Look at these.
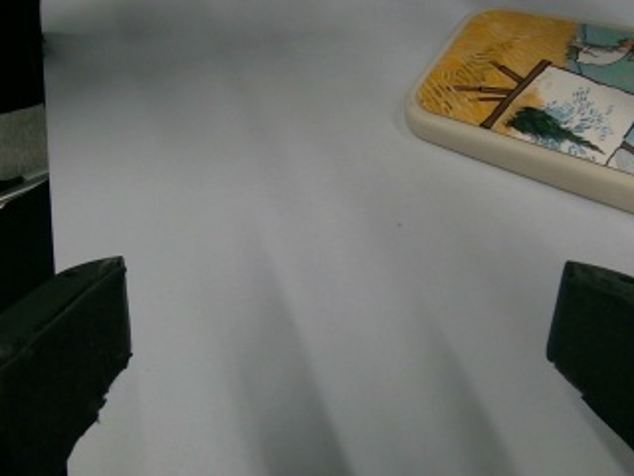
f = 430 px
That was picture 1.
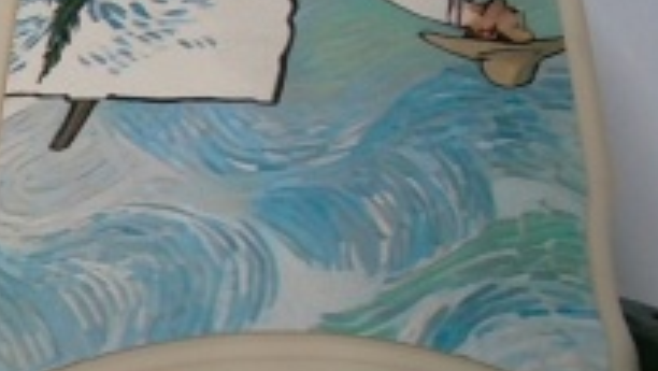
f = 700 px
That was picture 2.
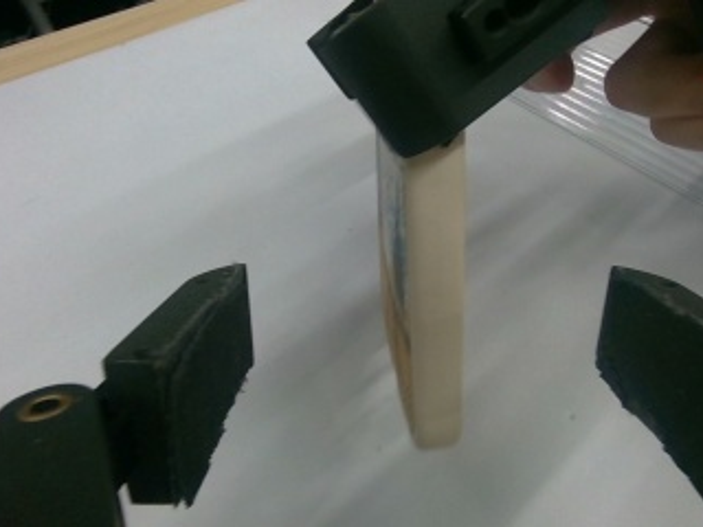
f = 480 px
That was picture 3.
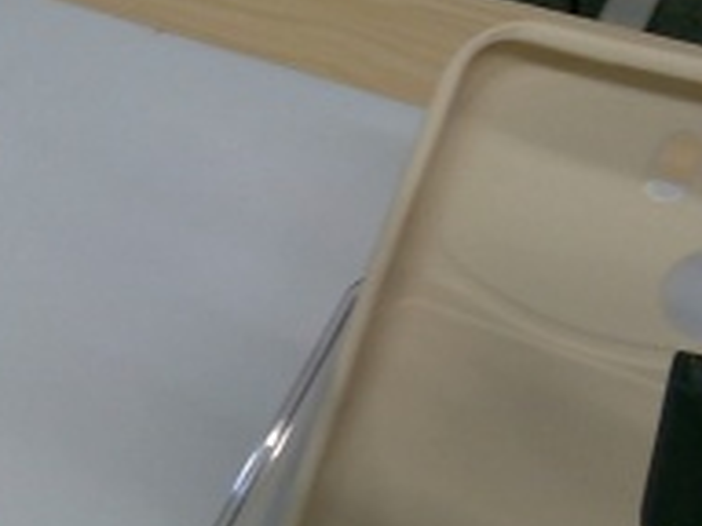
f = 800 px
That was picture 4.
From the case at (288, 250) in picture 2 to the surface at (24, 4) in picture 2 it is 4.2 cm.
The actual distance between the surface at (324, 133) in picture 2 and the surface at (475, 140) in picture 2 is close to 1.6 cm.
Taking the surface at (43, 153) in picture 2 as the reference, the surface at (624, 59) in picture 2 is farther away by 12.3 cm.
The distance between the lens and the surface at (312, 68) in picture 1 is 21.6 cm.
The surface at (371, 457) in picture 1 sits 12.3 cm from the camera.
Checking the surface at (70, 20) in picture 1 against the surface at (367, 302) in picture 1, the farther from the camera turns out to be the surface at (70, 20) in picture 1.
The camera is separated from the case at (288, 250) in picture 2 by 7.1 cm.
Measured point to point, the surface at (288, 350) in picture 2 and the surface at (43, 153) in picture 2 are 3.3 cm apart.
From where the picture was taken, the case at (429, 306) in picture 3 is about 9.8 cm away.
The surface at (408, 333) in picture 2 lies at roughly 7.1 cm from the camera.
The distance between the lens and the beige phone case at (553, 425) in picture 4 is 17.7 cm.
